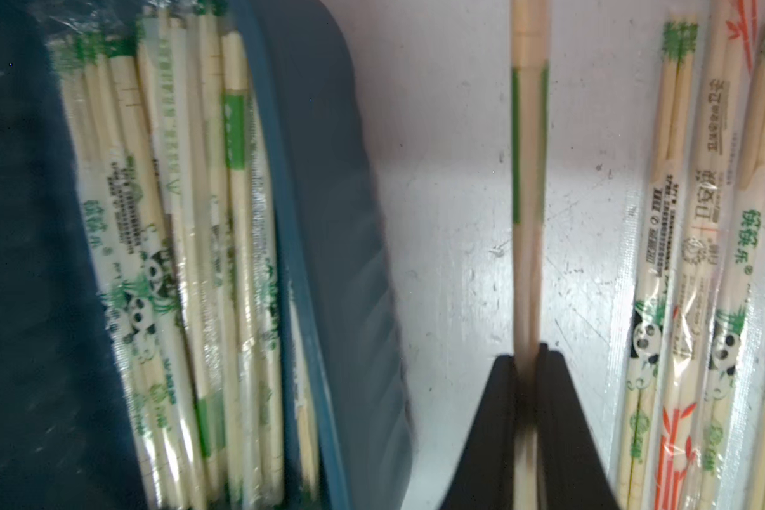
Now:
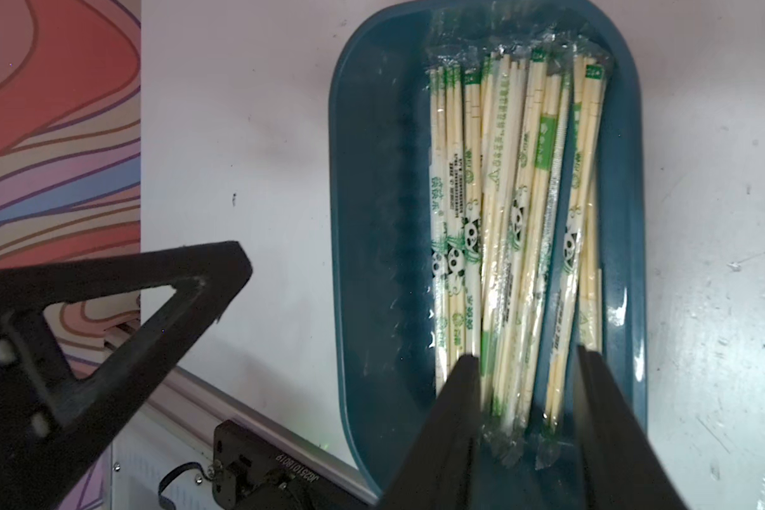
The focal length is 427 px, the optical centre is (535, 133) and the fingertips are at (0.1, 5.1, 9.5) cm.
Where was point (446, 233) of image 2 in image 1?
[121, 278]
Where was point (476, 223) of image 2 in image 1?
[158, 258]
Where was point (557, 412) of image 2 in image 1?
[315, 476]
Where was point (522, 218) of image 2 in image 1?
[219, 240]
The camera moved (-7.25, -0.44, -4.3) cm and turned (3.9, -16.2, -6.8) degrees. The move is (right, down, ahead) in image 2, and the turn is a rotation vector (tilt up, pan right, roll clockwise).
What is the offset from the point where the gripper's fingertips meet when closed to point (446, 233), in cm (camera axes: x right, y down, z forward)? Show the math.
In image 1: (121, 278)
Lens distortion: small
With the camera's turn undone = (121, 278) rotated by (-3.9, 16.2, 6.8) degrees = (291, 244)
Disparity in x = 291 − 446 = -155 px
Pixels from centre = 291 − 535 = -244 px
Depth = (focal length × move right − pixels from centre × move ahead) / disparity = (427 × (-7.25) − (-244) × (-4.3)) / (-155) = (-3095.75 − 1049.2) / (-155) = -4144.95 / (-155) = 26.7 cm
Right of the camera ≈ -5.6 cm
Down from the camera ≈ 5.9 cm
Offset = (right, down, depth) − fingertips = (-5.6, 5.9, 26.7) − (0.1, 5.1, 9.5) = (-5.7, 0.8, 17.2) cm
Would the fingertips close on that exact spot? no
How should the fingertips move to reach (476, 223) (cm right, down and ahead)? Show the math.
In image 1: (158, 258)
Lens distortion: small
With the camera's turn undone = (158, 258) rotated by (-3.9, 16.2, 6.8) degrees = (318, 233)
Disparity in x = 318 − 476 = -158 px
Pixels from centre = 318 − 535 = -217 px
Depth = (focal length × move right − pixels from centre × move ahead) / disparity = (427 × (-7.25) − (-217) × (-4.3)) / (-158) = (-3095.75 − 933.1) / (-158) = -4028.85 / (-158) = 25.5 cm
Right of the camera ≈ -3.6 cm
Down from the camera ≈ 5.0 cm
Offset = (right, down, depth) − fingertips = (-3.6, 5.0, 25.5) − (0.1, 5.1, 9.5) = (-3.7, -0.1, 16.0) cm
Would the fingertips close on that exact spot? no
